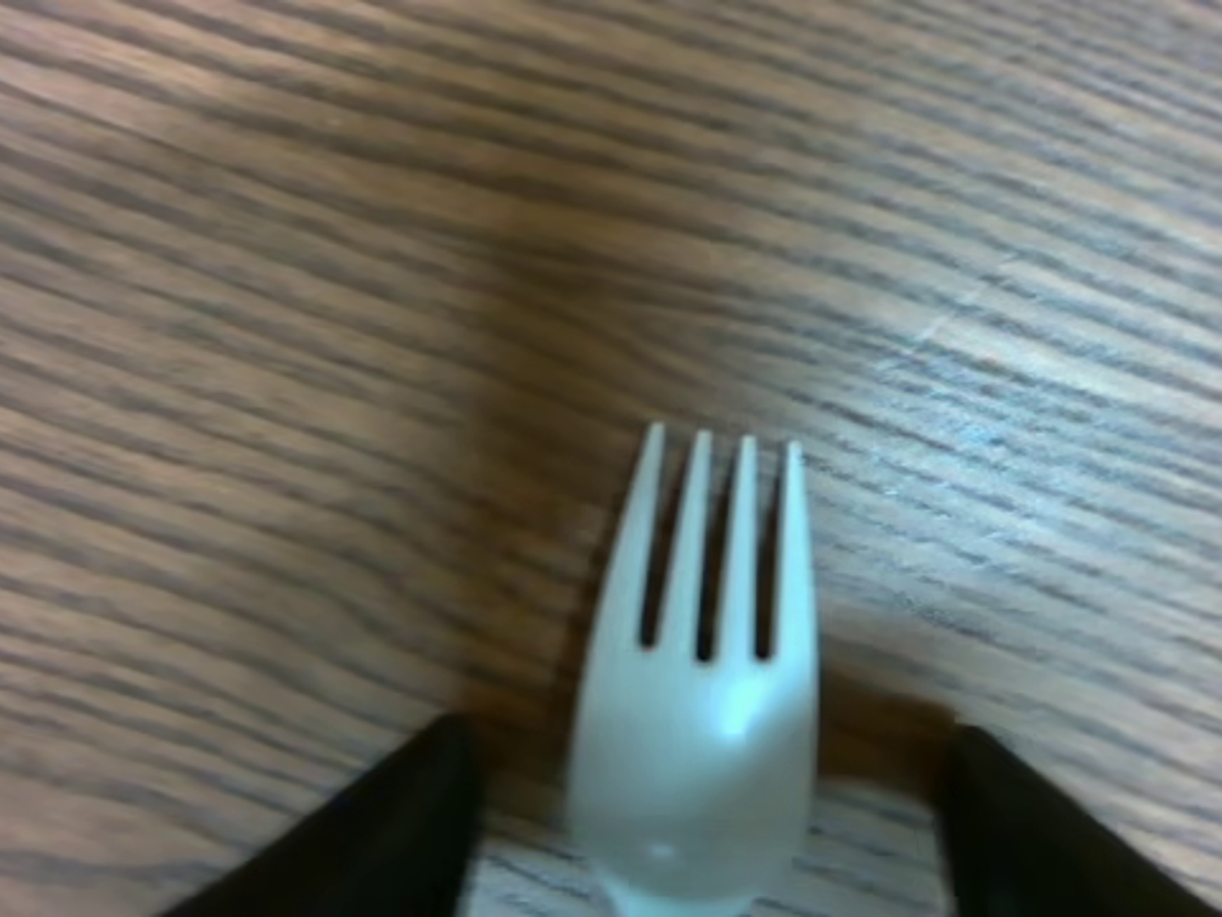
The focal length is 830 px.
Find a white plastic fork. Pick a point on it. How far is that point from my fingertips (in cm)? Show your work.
Where the fingertips would meet: at (704, 754), depth ≈ 9.5 cm
White plastic fork: at (696, 729), depth ≈ 8.9 cm
Forward = object depth − fingertip depth = 8.9 − 9.5 = -0.6 cm
Right of the fingertips ≈ -0.1 cm
Down from the fingertips ≈ -0.5 cm
Distance = √(forward² + right² + down²) = √((-0.6)² + (-0.1)² + (-0.5)²) = 0.8 cm
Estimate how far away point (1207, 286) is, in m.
0.094
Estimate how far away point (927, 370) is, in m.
0.095
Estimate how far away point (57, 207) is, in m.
0.094
